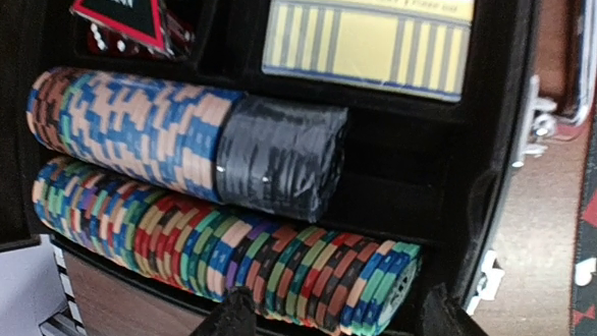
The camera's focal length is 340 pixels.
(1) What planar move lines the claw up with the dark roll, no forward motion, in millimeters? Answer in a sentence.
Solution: Slide 17 millimeters left and 39 millimeters up.
